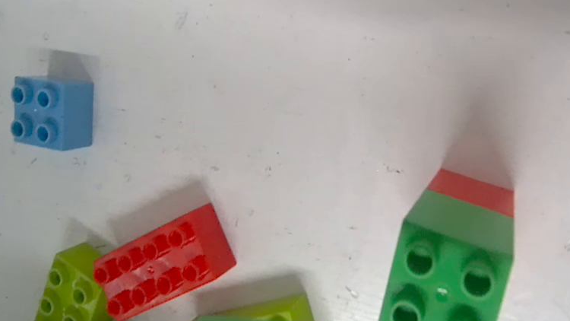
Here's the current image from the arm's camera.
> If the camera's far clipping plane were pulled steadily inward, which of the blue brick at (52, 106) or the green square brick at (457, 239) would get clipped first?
the blue brick
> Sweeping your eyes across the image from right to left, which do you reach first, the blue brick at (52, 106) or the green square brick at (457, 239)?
the green square brick
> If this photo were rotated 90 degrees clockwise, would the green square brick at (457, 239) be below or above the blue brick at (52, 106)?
below
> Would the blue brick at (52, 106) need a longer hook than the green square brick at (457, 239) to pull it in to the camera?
yes
